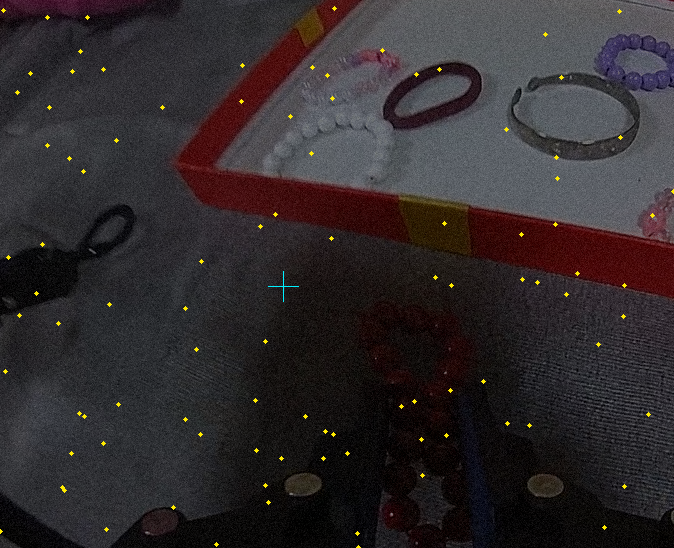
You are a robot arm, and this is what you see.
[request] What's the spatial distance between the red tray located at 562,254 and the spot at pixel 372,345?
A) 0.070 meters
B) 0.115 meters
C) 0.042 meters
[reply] A
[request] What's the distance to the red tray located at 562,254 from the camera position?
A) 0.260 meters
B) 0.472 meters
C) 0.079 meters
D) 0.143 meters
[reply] D
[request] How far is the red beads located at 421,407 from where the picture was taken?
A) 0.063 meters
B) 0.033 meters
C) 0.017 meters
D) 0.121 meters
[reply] D
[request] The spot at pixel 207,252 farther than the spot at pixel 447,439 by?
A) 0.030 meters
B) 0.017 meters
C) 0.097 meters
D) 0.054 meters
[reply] C
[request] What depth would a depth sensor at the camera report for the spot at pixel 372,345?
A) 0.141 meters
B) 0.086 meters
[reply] A
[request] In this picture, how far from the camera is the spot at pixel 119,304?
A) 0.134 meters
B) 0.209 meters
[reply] B
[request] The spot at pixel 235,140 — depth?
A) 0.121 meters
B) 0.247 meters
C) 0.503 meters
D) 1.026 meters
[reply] B
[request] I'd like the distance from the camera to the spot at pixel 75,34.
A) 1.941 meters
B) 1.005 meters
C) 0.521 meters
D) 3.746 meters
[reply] C
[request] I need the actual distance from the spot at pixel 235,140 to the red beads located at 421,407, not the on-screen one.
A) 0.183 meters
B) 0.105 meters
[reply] A
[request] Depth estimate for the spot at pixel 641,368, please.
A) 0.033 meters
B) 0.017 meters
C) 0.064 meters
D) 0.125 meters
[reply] D
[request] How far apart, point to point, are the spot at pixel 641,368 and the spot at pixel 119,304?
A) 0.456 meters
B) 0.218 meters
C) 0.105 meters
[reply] B
